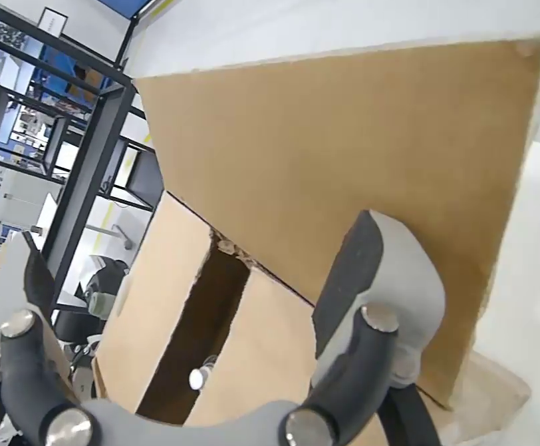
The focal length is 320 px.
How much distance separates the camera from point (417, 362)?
87 mm

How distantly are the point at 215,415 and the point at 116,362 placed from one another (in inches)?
7.34

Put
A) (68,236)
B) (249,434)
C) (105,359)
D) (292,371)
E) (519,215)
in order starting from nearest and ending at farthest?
(249,434) < (292,371) < (519,215) < (105,359) < (68,236)

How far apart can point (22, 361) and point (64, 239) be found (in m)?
0.813

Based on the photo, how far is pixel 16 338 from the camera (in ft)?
0.216

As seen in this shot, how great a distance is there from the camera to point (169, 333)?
0.283 m

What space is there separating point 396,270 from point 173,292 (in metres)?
0.245

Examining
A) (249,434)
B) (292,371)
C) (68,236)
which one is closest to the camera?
(249,434)

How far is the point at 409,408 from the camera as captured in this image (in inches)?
3.37

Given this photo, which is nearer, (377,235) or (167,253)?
(377,235)

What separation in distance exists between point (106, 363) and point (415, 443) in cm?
37.1

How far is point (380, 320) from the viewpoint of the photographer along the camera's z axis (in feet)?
0.261

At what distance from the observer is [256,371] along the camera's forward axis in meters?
0.197

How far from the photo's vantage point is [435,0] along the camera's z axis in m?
1.124

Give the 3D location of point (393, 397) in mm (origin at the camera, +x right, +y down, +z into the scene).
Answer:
(29, 42, 87)

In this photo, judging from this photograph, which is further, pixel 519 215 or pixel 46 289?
pixel 519 215

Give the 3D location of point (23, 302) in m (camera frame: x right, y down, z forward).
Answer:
(-0.064, 0.022, 0.075)

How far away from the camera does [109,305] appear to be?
100.0 cm

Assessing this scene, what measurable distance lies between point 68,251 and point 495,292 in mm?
754

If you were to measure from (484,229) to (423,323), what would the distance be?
1.22 inches

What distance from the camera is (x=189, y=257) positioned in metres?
0.283

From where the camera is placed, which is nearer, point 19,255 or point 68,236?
point 19,255

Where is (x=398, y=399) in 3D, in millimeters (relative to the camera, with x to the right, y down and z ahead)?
(30, 43, 86)
